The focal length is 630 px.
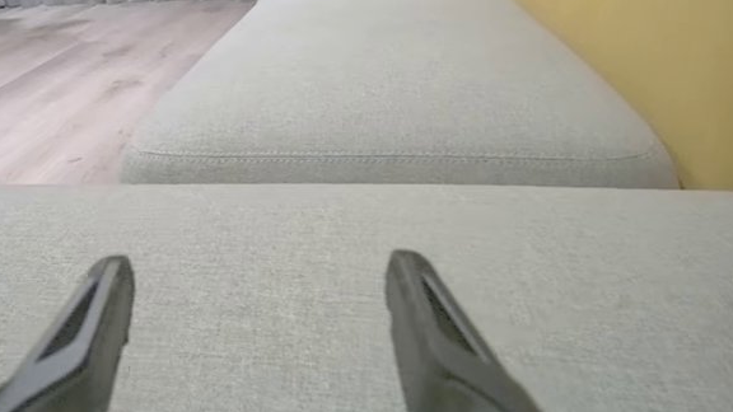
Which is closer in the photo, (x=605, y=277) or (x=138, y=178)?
(x=605, y=277)

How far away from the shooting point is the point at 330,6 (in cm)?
110.0

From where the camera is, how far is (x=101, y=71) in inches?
84.65

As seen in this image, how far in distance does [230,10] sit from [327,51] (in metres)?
2.573

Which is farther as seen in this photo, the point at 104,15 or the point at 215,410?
the point at 104,15

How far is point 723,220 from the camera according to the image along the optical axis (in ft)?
1.353

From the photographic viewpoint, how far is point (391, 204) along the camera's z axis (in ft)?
1.355

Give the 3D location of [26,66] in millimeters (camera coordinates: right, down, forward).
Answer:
(-1301, -543, 2236)

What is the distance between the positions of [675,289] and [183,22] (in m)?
2.966

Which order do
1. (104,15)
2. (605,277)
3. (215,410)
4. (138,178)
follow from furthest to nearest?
(104,15), (138,178), (605,277), (215,410)

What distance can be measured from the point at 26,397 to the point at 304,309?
221 millimetres

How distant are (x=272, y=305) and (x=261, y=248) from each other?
0.057 meters

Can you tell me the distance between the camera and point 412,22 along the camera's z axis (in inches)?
37.88

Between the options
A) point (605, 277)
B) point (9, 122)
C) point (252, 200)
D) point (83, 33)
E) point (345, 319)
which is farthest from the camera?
point (83, 33)

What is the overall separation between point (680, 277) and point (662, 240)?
0.042m

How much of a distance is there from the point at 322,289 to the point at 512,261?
4.05 inches

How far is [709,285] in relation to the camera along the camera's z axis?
0.336 metres

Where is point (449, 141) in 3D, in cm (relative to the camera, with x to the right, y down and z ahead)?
(7.5, -6.0, 61.3)

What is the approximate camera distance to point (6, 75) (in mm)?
2136

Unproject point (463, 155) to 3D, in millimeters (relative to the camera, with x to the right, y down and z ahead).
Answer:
(87, -46, 606)

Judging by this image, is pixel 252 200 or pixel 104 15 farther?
pixel 104 15

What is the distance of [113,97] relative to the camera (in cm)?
189.1

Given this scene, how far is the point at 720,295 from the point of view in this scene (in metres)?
0.328
